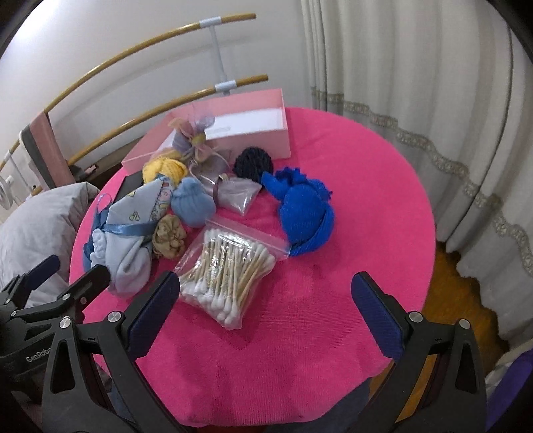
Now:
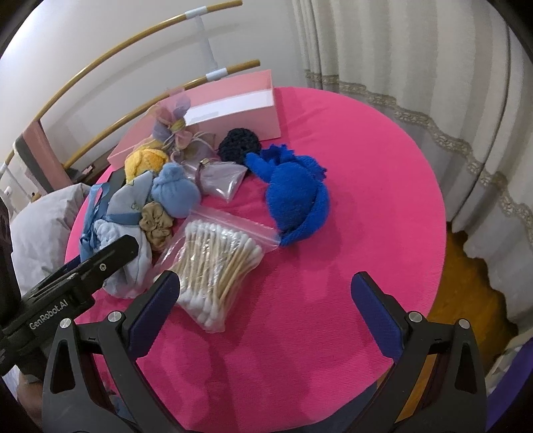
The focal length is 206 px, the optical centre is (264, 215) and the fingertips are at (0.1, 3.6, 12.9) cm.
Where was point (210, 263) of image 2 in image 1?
[230, 268]
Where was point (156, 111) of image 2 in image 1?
[180, 123]
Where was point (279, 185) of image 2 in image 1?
[292, 204]
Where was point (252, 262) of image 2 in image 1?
[266, 269]
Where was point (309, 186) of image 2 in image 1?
[318, 206]
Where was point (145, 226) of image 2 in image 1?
[165, 236]
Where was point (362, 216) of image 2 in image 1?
[362, 234]
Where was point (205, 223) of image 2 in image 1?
[223, 233]
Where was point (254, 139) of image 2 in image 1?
[267, 159]
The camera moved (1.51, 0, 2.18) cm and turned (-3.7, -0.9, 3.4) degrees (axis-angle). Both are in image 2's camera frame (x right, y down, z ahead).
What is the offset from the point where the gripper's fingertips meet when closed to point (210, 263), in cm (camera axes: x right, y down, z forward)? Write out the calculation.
In image 1: (230, 268)
Lens distortion: small
Without the rotation = (230, 268) rotated by (3.7, 0.9, -3.4) degrees = (237, 256)
Shift in x = 237 - 210 = 27 px
Pixels from centre = 237 - 264 = -27 px
Depth = (focal length * move right - pixels from centre * move ahead) / shift = (206 * 1.51 - (-27) * 2.18) / 27 = (311.06 - (-58.86)) / 27 = 369.92 / 27 = 13.7 cm
Right of the camera ~ -3.7 cm
Down from the camera ~ 3.3 cm
Offset = (right, down, depth) - fingertips = (-3.7, 3.3, 13.7) - (0.1, 3.6, 12.9) = (-3.8, -0.3, 0.8) cm
Between the fingers? maybe
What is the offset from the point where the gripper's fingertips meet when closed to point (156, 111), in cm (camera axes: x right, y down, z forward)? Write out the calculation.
In image 1: (180, 123)
Lens distortion: too large to triangulate
Depth by eye ~ 18.9 cm
Right of the camera ~ -12.3 cm
Down from the camera ~ -11.8 cm
Offset = (right, down, depth) - fingertips = (-12.3, -11.8, 18.9) - (0.1, 3.6, 12.9) = (-12.4, -15.4, 6.0) cm
Between the fingers? no
